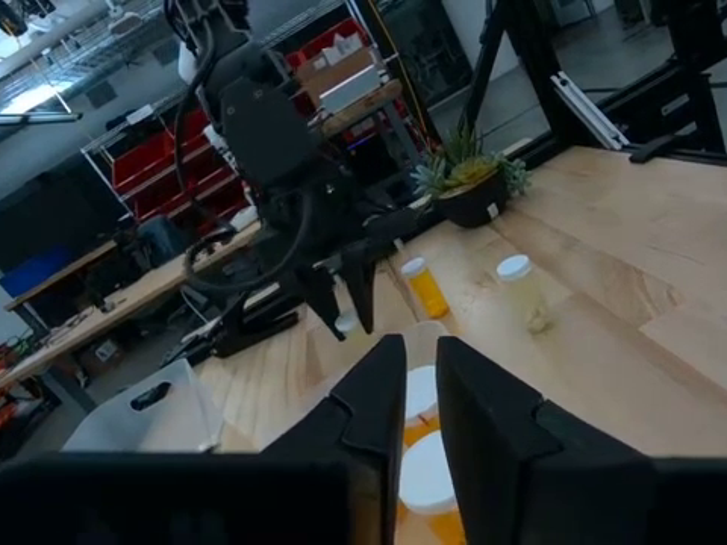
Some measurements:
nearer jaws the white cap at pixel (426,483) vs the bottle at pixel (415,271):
the white cap
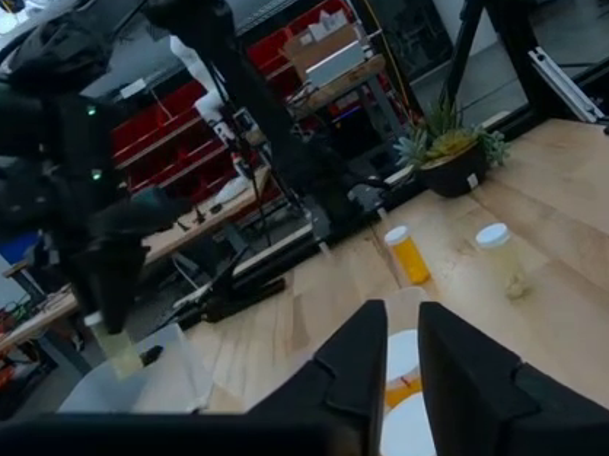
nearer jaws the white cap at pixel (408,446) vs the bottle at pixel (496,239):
the white cap
